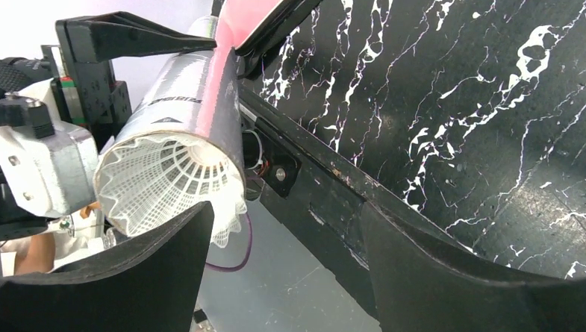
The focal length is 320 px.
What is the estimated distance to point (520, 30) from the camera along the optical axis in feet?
0.899

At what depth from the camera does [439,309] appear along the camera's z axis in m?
0.073

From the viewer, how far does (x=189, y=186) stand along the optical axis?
170 millimetres

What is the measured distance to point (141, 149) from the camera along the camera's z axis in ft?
0.488

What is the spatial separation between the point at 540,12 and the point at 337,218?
0.301 m

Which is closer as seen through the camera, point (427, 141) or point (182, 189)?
point (182, 189)

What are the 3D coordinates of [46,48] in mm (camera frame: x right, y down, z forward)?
(-143, -68, 184)

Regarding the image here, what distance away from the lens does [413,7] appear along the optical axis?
1.110ft

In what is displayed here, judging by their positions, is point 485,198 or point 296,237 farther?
point 296,237

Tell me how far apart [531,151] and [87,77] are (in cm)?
34.4

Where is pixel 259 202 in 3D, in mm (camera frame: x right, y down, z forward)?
(-59, 64, 561)

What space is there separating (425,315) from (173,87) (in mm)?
166

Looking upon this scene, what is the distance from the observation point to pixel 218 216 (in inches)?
6.34

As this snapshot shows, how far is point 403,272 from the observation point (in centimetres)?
9.6

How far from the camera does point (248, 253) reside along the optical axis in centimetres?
57.0

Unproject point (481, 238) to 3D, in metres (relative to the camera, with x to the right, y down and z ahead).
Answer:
(0.181, 0.070, 0.310)

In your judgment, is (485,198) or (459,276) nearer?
(459,276)

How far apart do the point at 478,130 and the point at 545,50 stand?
8.0 centimetres

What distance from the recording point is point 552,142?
0.871ft

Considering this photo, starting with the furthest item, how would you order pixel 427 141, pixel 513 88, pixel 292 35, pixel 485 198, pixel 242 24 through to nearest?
pixel 242 24
pixel 292 35
pixel 427 141
pixel 485 198
pixel 513 88

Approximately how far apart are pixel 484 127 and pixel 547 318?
0.296 m

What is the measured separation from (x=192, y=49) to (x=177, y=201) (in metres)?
0.148

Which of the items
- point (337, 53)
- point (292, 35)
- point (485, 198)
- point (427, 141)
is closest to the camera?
point (485, 198)
